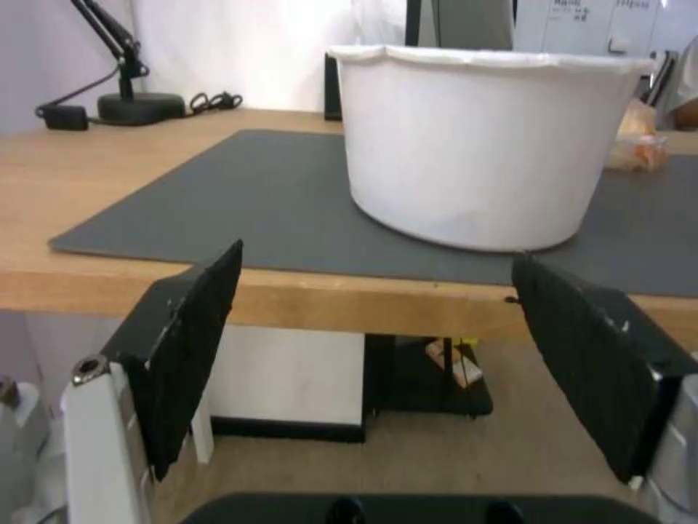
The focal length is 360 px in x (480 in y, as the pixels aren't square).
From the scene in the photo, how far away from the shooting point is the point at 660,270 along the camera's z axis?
23.1 cm

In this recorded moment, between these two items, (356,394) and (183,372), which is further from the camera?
(356,394)

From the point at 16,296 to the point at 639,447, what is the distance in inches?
12.27

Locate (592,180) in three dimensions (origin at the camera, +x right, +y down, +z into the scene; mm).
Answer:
(166, -41, 237)

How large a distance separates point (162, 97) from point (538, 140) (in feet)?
2.213

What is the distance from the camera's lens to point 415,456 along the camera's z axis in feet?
3.543

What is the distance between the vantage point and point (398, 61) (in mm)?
203

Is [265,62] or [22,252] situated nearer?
[22,252]

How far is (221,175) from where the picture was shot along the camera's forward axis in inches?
14.59

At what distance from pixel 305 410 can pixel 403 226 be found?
0.947 m

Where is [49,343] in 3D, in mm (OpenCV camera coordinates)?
(-868, 180, 1015)

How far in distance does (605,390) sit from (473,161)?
146 millimetres

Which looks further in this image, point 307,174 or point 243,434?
point 243,434

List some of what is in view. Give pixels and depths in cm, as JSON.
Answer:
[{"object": "wrapped ball", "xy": [638, 138], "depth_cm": 41.8}, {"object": "bowl", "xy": [480, 146], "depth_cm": 20.6}]

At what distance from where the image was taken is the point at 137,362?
7.7 cm

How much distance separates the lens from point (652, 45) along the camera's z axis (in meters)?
2.534

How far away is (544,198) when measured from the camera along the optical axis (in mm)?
223

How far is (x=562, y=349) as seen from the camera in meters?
0.098
